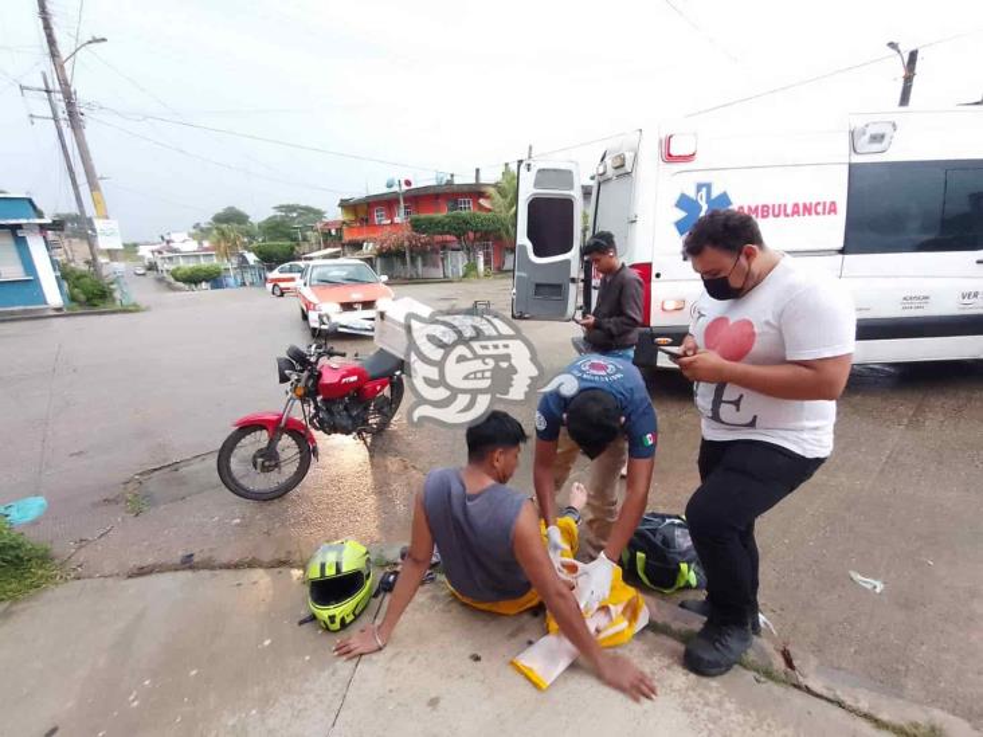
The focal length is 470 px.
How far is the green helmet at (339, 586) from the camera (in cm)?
199.7
